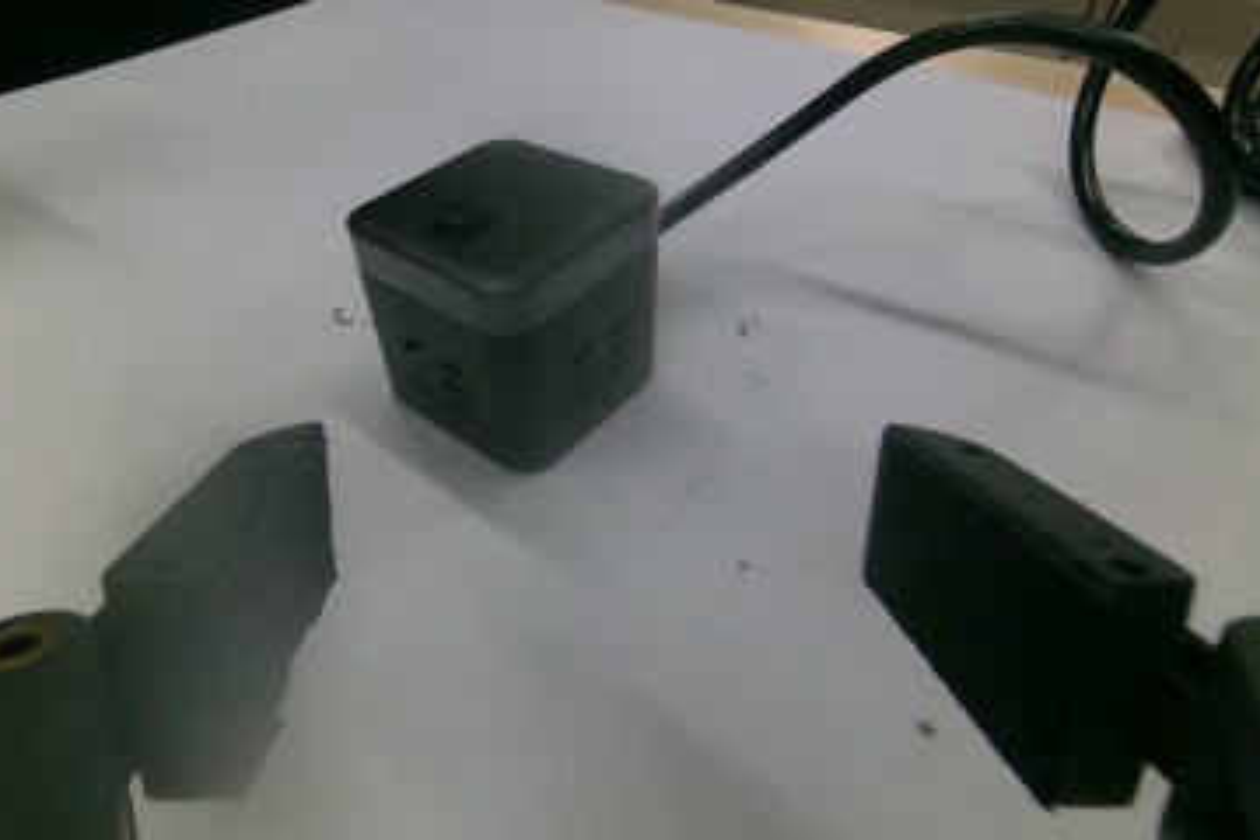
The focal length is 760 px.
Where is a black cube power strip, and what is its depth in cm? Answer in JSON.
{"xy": [502, 246], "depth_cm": 16.7}
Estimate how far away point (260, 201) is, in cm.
32.4
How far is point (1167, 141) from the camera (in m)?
0.29
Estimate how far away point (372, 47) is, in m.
0.46
